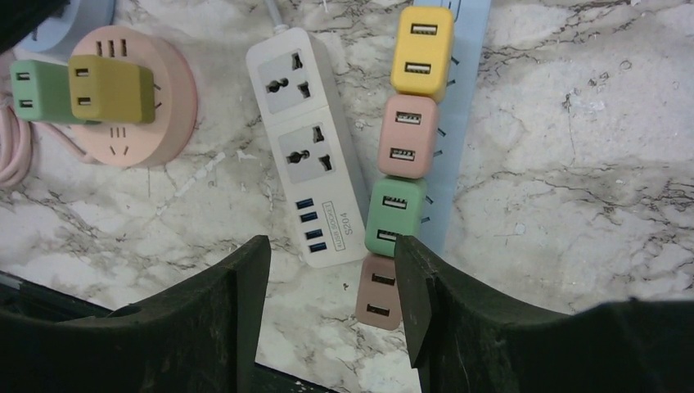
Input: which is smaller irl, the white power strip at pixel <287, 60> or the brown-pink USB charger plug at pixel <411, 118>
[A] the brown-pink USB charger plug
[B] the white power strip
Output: [A] the brown-pink USB charger plug
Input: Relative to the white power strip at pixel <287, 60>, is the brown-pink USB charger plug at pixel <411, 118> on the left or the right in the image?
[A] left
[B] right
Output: [B] right
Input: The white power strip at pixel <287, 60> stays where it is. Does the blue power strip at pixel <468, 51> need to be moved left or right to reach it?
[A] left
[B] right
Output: [A] left
